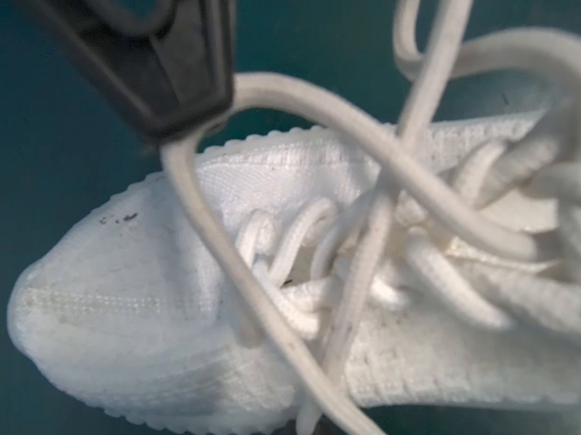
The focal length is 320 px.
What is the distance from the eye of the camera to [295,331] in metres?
0.072

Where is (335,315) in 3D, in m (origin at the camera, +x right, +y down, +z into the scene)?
(0.010, 0.021, 0.071)

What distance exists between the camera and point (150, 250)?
0.317ft

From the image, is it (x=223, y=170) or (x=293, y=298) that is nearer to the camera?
(x=293, y=298)

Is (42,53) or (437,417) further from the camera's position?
(42,53)

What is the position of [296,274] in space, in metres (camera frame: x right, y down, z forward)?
(0.002, 0.014, 0.082)

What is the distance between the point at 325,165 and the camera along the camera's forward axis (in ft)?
0.304

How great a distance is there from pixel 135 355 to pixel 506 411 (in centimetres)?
11.4

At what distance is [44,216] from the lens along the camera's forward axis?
0.512ft

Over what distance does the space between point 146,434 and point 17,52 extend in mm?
198

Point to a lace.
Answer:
(300, 100)

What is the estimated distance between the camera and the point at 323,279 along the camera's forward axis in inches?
2.96

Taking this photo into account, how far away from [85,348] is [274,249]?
66 millimetres

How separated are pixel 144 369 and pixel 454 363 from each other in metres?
0.082

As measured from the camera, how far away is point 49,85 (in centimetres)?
17.6

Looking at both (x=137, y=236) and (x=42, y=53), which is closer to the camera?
(x=137, y=236)

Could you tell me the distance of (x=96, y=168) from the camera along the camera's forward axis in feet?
0.510

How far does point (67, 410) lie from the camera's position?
0.129 meters
